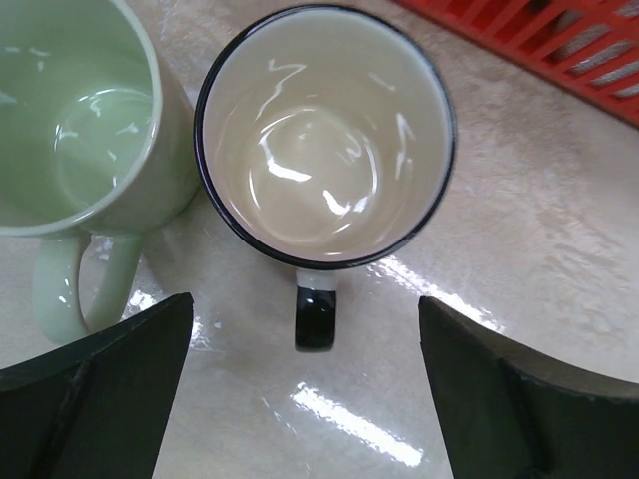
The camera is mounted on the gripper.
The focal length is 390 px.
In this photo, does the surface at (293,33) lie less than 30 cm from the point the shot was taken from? yes
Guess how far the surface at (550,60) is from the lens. ~20.9 cm
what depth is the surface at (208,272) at ~21.0 cm
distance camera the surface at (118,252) ~17.9 cm
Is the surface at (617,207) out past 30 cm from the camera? no
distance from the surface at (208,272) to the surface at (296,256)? ~10.0 cm
